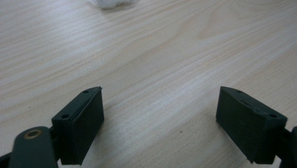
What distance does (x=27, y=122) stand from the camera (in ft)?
0.340

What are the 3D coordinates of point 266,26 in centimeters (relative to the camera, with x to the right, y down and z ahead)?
(12.3, -6.0, 15.8)

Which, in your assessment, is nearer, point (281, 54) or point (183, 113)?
point (183, 113)

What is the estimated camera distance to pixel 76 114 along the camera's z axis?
0.208 ft

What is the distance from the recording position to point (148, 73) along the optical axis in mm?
126

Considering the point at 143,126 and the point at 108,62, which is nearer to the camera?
the point at 143,126

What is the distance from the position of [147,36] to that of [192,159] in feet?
0.361

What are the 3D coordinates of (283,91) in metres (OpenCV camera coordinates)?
(0.109, 0.006, 0.122)

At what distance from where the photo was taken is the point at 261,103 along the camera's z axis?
0.069m

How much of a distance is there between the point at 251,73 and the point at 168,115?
0.083m

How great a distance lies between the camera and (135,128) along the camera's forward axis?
104 millimetres

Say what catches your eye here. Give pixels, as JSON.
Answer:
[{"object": "wad", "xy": [109, 3]}]

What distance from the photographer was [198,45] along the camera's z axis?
0.143m

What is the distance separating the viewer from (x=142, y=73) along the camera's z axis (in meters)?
0.126

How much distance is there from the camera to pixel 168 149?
0.098 metres

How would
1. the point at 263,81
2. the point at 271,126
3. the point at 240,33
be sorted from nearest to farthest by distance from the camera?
the point at 271,126 → the point at 263,81 → the point at 240,33

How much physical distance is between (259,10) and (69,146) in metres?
0.221

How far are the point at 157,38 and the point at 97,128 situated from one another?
0.100 m
